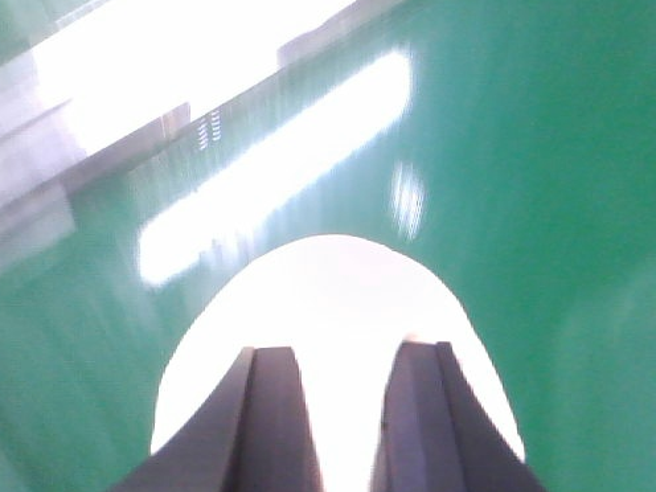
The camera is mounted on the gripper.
- What distance separates the spot at pixel column 258, row 74 from the camera?
Options: 35.6cm | 71.1cm
- 35.6cm
- Which sits closer to the camera, the spot at pixel column 16, row 323 or the spot at pixel column 450, row 451, in this frame?
Options: the spot at pixel column 450, row 451 | the spot at pixel column 16, row 323
- the spot at pixel column 450, row 451
- Find the depth of the spot at pixel column 12, row 384.
Options: 31.4cm | 18.0cm
- 31.4cm
- Distance of the spot at pixel column 386, row 240 from the lens?
Options: 31.9cm | 17.8cm
- 31.9cm
- camera to the spot at pixel column 356, row 189 distance pls
Options: 33.5cm | 104.7cm | 185.1cm | 59.3cm
- 33.5cm
- Distance from camera to the spot at pixel column 363, row 115: does it exceed 80cm?
Options: Yes | No
- No
